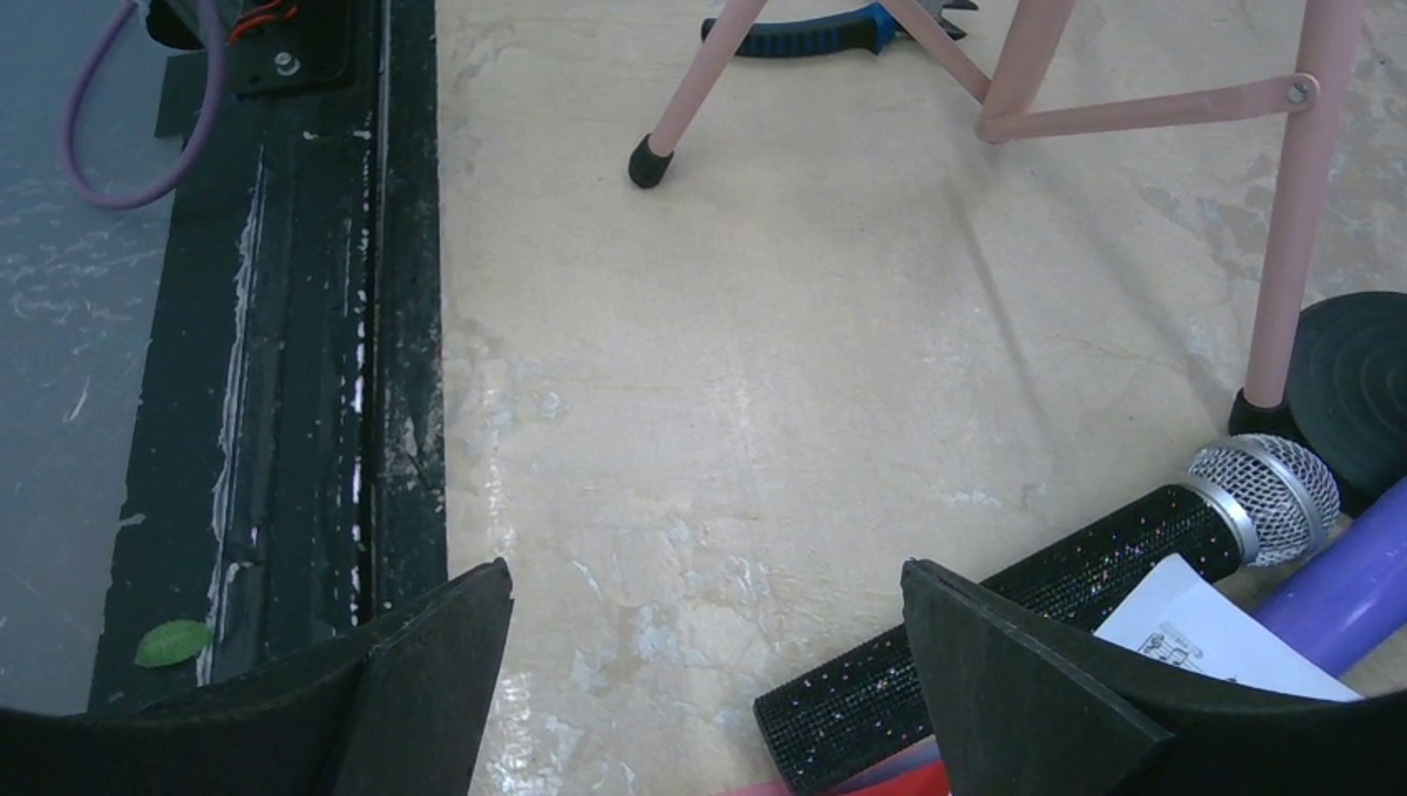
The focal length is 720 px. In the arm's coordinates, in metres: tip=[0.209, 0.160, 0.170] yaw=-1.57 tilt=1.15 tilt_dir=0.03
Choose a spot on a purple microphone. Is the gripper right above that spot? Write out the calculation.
Purple microphone: pixel (1336, 609)
Going straight down, the gripper lands at: (735, 652)
Offset right in the image ≈ 0.212 m
Offset up in the image ≈ 0.006 m
Image right, in the arm's axes = (cos(yaw), sin(yaw)) = (cos(-1.57), sin(-1.57)) = (0.001, -1.000)
Image up, in the arm's axes = (-sin(yaw), cos(yaw)) = (1.000, 0.001)
Move = offset right × image right + offset up × image up = 0.212 × (0.001, -1.000) + 0.006 × (1.000, 0.001) = (0.006, -0.212) m
Target = tip + move = (0.209, 0.160) + (0.006, -0.212) = (0.215, -0.052) m
Length of the move = √(0.006² + (-0.212)²) = 0.212 m
Lined up (within 0.02 m)? 0.212 ≥ 0.02, so no
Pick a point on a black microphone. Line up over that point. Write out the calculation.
Black microphone: pixel (1243, 514)
Going straight down, the gripper lands at: (735, 652)
Offset right in the image ≈ 0.188 m
Offset up in the image ≈ 0.040 m
Image right, in the arm's axes = (cos(yaw), sin(yaw)) = (cos(-1.57), sin(-1.57)) = (0.001, -1.000)
Image up, in the arm's axes = (-sin(yaw), cos(yaw)) = (1.000, 0.001)
Move = offset right × image right + offset up × image up = 0.188 × (0.001, -1.000) + 0.040 × (1.000, 0.001) = (0.040, -0.188) m
Target = tip + move = (0.209, 0.160) + (0.040, -0.188) = (0.249, -0.028) m
Length of the move = √(0.040² + (-0.188)²) = 0.192 m
Lined up before the move (within 0.02 m)? 0.192 ≥ 0.02, so no
